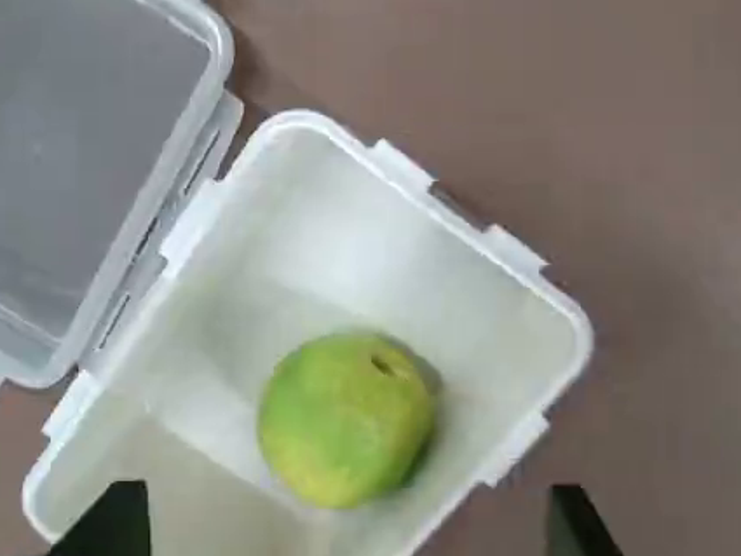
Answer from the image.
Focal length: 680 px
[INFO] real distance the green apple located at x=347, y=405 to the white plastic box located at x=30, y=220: 209 millimetres
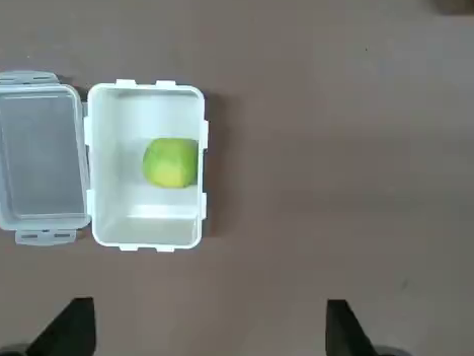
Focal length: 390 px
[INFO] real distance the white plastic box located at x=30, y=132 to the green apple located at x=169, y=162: 246 millimetres
